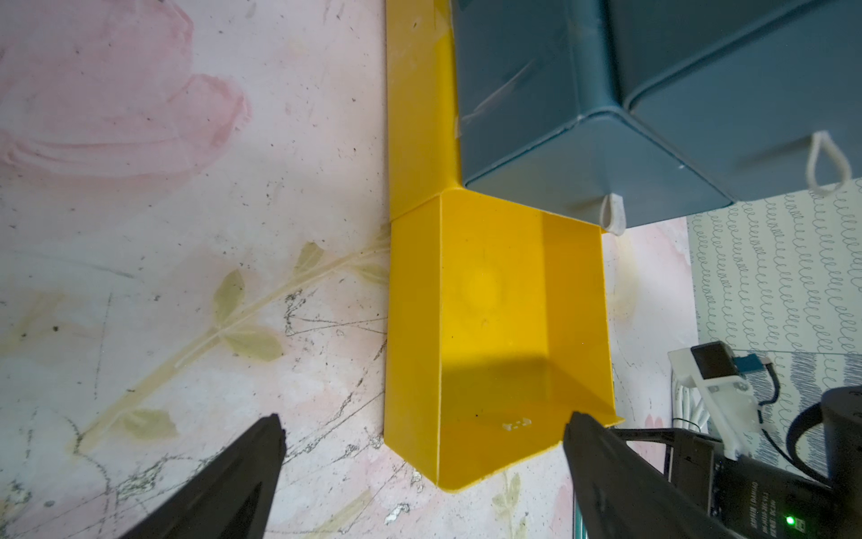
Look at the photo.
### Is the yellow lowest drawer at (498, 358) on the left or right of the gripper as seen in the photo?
right

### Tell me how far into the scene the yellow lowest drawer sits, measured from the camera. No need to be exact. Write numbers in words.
twenty-six centimetres

